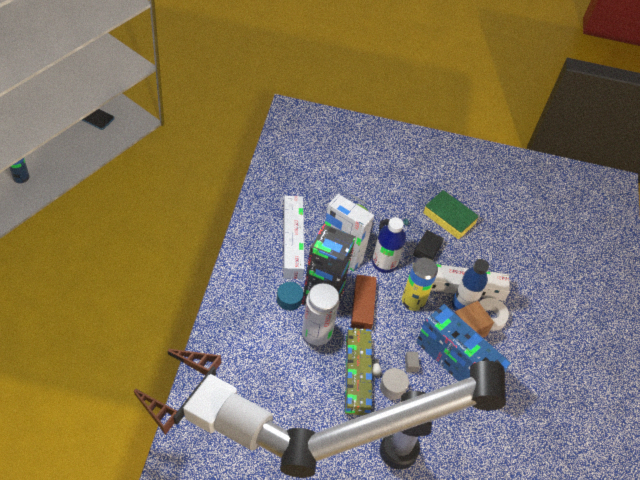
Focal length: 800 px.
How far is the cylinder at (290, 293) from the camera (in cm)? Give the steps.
True size ≈ 6.0 cm
Edge pixels: (290, 282), (290, 310)
Size in pixels = 310 - 282 = 28 px
Depth = focal length × true size / size in pixels = 800 × 6.0 / 28 = 171.4 cm
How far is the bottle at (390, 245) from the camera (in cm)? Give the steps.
True size ≈ 5.6 cm
Edge pixels: (377, 242), (402, 249)
Size in pixels = √((402 - 377)² + (249 - 242)²) = 26 px
Depth = focal length × true size / size in pixels = 800 × 5.6 / 26 = 172.3 cm
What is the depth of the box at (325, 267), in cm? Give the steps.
True size ≈ 8.3 cm
Edge pixels: (308, 263), (347, 272)
Size in pixels = √((347 - 308)² + (272 - 263)²) = 40 px
Depth = focal length × true size / size in pixels = 800 × 8.3 / 40 = 166.0 cm
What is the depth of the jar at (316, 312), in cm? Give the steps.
True size ≈ 5.9 cm
Edge pixels: (305, 311), (335, 316)
Size in pixels = √((335 - 305)² + (316 - 311)²) = 30 px
Depth = focal length × true size / size in pixels = 800 × 5.9 / 30 = 157.3 cm
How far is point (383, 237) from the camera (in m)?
1.708
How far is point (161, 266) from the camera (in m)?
2.523
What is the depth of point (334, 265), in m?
1.560
